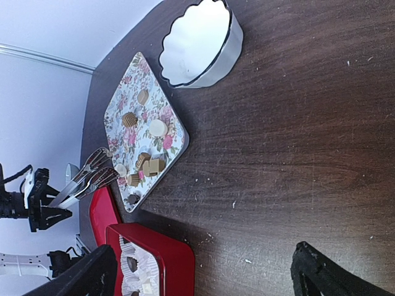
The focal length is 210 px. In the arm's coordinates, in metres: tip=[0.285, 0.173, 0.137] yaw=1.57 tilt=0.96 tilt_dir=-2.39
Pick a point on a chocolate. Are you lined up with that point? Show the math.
Chocolate: pixel (148, 160)
Going straight down, the gripper lands at: (294, 222)
Error right in the picture: about -0.219 m
Error up in the picture: about 0.085 m
Picture right, in the arm's axes = (cos(yaw), sin(yaw)) = (cos(1.57), sin(1.57)) = (0.001, 1.000)
Picture up, in the arm's axes = (-sin(yaw), cos(yaw)) = (-1.000, 0.001)
Move = error right * picture right + error up * picture up = -0.219 * (0.001, 1.000) + 0.085 * (-1.000, 0.001) = (-0.085, -0.219) m
Goal = tip + move = (0.285, 0.173) + (-0.085, -0.219) = (0.200, -0.046) m
Distance to move = sqrt((-0.085)^2 + (-0.219)^2) = 0.235 m
Lined up (within 0.02 m)? 0.235 >= 0.02, so no
